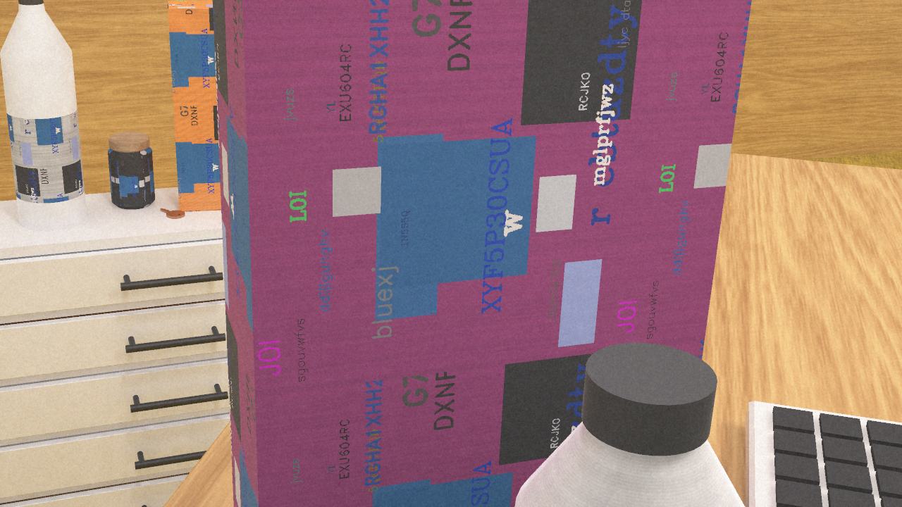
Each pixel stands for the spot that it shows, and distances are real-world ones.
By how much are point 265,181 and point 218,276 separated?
49.01 inches

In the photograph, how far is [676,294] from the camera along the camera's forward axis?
0.362m

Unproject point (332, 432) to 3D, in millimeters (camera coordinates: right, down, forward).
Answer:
(-36, 54, 341)

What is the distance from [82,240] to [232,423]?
1174mm

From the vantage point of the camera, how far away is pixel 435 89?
0.310 metres

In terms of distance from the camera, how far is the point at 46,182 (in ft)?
4.872

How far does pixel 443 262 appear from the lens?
0.331 m

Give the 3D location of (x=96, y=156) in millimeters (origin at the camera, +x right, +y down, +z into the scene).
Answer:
(-874, -239, 2782)

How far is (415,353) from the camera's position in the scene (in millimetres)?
339

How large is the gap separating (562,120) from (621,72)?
0.072 ft

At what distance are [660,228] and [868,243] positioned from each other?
408 mm

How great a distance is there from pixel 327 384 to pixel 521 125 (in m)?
0.095

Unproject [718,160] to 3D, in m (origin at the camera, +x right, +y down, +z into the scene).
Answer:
(0.082, -0.029, 0.348)

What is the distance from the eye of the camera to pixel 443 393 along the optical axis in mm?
348

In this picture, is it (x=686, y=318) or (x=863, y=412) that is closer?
(x=686, y=318)

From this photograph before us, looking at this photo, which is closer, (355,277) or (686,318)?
(355,277)

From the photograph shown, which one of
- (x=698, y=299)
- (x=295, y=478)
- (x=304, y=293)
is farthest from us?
(x=698, y=299)

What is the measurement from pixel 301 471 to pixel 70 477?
1.366 meters

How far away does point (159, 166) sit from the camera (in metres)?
2.847

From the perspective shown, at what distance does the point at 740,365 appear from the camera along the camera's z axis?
55.0cm

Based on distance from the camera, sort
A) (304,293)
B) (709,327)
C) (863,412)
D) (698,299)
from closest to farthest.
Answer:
(304,293)
(698,299)
(863,412)
(709,327)

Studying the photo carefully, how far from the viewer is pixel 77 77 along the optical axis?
8.847ft
